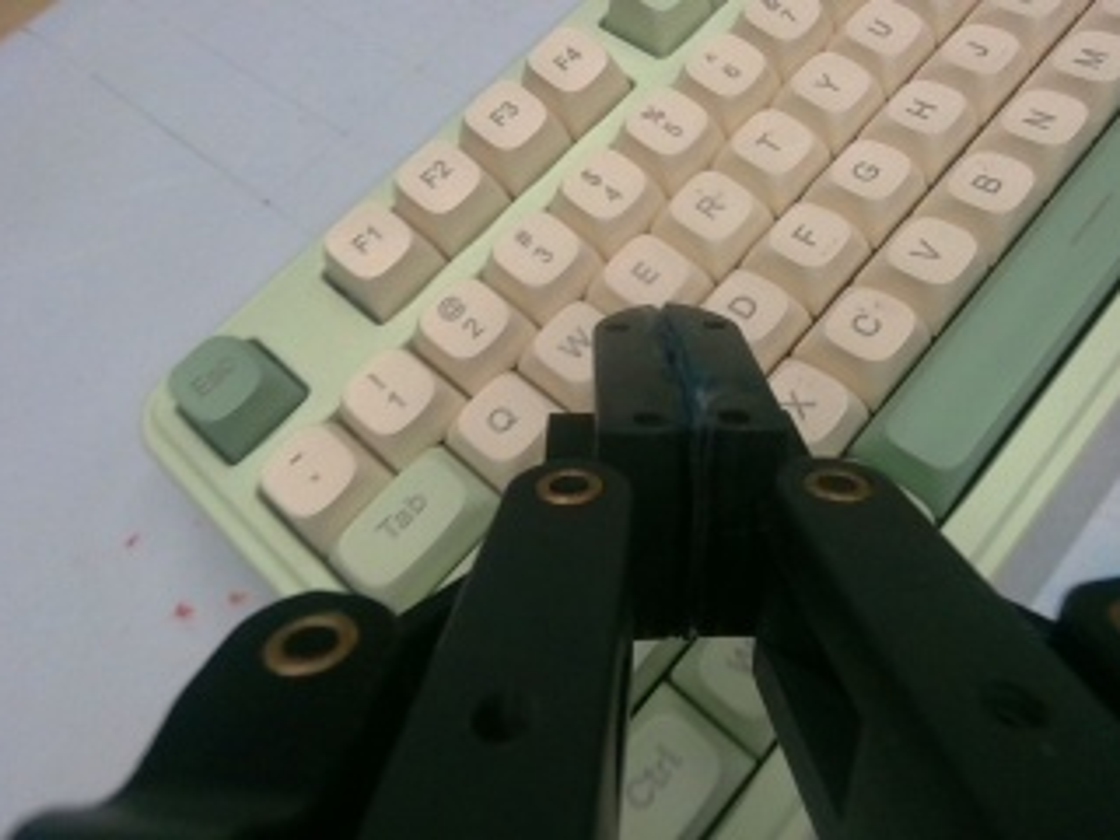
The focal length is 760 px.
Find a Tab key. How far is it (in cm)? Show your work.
Location: (411, 523)
Opposite edges: (379, 495), (449, 564)
Size in the image = √((449 − 379)² + (564 − 495)²) = 98 px
Real size ≈ 1.7 cm
Distance = focal length × real size / size in the image = 760 × 1.7 / 98 = 13.2 cm
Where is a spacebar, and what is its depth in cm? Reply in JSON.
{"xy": [1083, 246], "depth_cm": 13.1}
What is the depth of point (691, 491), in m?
0.086
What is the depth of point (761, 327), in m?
0.133
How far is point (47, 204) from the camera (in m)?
0.225
